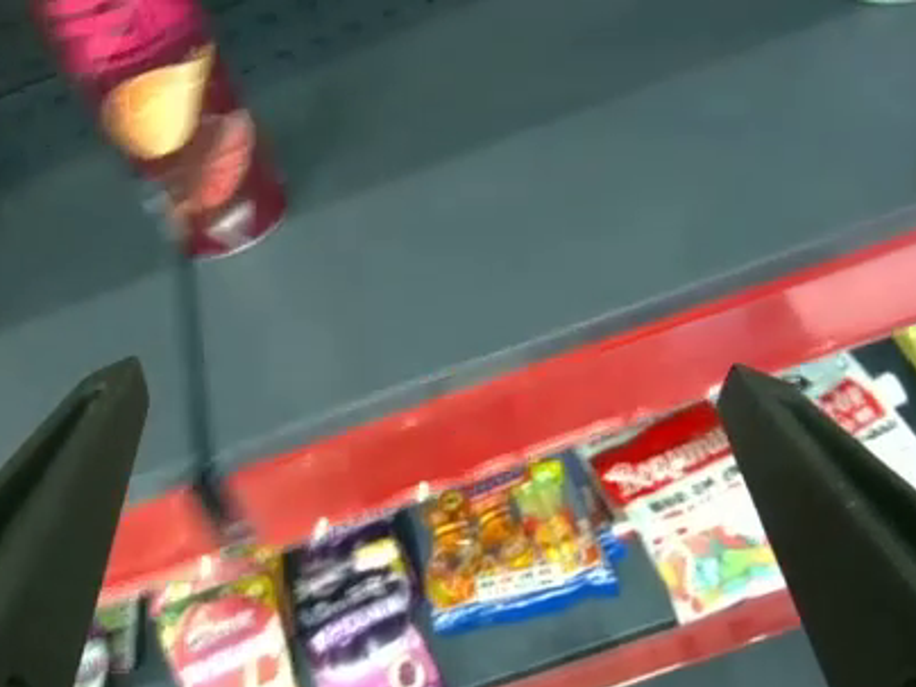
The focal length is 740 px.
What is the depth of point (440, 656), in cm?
63.8
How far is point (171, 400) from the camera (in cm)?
33.3
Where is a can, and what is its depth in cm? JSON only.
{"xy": [134, 44], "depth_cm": 29.7}
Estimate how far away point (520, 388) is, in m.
0.29
